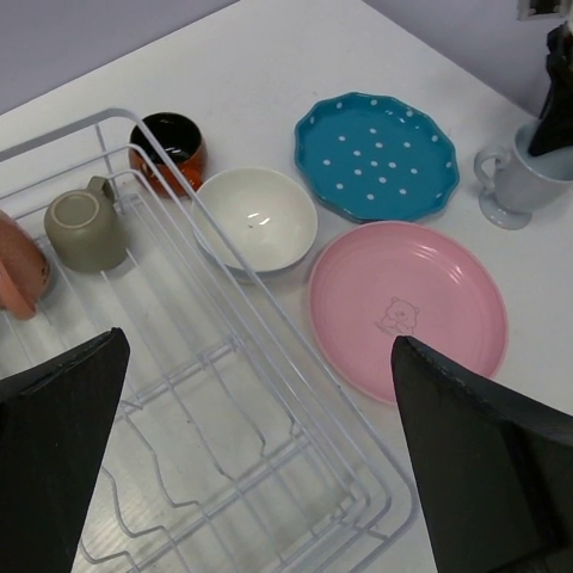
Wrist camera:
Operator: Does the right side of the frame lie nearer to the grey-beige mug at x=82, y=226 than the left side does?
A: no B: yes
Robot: A
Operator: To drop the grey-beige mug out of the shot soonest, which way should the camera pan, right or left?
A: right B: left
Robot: A
